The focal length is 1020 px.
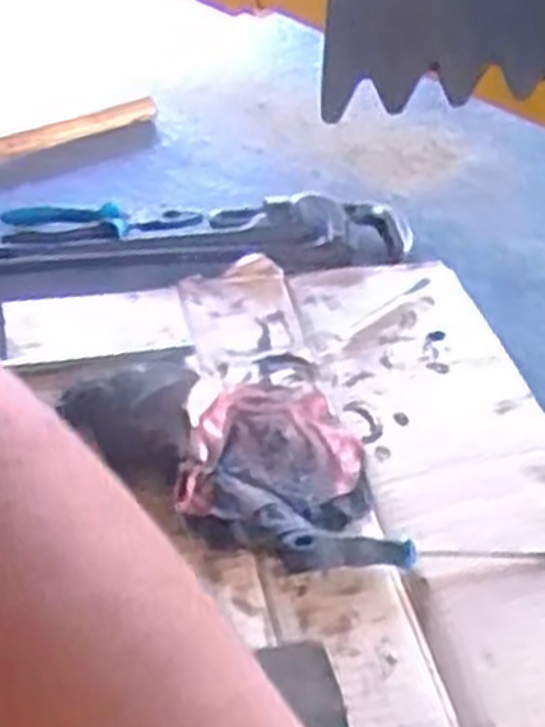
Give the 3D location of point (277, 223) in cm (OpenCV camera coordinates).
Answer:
(0.5, -14.2, 102.8)

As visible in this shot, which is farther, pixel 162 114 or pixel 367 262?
pixel 162 114

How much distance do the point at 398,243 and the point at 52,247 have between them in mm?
353

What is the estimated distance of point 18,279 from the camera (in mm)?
1005

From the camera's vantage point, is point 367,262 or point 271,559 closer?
point 271,559

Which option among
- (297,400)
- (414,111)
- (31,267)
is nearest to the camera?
(297,400)

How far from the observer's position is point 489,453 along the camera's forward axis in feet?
2.829

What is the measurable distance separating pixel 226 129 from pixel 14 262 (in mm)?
349

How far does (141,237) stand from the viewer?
3.345ft

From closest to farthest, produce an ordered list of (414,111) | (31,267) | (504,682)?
(504,682) < (31,267) < (414,111)

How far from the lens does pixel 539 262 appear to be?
1.027 meters

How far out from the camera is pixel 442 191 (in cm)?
114.3

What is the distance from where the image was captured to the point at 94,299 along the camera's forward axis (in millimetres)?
956

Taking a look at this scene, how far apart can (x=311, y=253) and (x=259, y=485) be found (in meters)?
0.292

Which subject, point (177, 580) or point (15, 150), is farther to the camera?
point (15, 150)

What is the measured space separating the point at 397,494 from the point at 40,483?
0.623 meters

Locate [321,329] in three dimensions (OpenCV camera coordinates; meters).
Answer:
(0.045, -0.033, 0.956)

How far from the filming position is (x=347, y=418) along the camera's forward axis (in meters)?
0.875

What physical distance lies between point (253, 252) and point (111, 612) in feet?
2.621

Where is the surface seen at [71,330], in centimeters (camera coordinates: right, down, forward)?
(-18.6, -3.0, 94.0)

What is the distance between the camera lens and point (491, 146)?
1172 mm

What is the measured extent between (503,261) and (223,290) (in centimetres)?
28.3

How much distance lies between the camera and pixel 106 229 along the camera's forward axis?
3.352ft
